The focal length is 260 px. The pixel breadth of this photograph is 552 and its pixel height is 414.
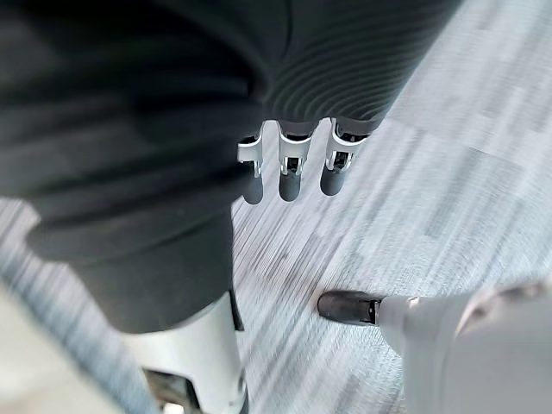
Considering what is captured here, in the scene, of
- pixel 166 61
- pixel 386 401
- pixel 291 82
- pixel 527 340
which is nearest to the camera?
pixel 166 61

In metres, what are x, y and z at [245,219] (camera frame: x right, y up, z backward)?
(-0.058, -0.004, -0.638)

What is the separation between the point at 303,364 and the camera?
21.78 inches

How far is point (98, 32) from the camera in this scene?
3.8cm

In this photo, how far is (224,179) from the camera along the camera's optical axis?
2.44 inches

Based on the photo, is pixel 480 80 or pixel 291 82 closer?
pixel 291 82

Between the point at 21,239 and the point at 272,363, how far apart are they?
823mm

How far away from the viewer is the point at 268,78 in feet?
0.20

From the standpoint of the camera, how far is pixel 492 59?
568mm

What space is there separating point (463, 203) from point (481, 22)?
0.43m

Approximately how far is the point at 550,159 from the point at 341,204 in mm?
418

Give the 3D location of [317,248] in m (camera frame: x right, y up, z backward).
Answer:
(0.109, -0.069, -0.586)

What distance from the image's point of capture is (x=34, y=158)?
0.04 metres

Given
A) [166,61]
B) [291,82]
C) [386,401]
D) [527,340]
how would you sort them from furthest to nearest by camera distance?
1. [386,401]
2. [527,340]
3. [291,82]
4. [166,61]

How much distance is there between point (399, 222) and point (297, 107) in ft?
1.81

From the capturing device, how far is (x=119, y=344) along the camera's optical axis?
24.78 inches

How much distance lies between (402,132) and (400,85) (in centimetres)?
59.3

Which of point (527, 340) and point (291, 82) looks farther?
point (527, 340)

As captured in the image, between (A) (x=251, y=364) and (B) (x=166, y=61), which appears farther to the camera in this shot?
(A) (x=251, y=364)

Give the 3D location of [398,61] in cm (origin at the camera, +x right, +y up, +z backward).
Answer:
(3.2, 3.9, -6.5)

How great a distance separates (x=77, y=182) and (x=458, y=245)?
0.64 meters

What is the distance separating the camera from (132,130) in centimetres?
4.5

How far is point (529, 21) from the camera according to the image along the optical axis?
564mm
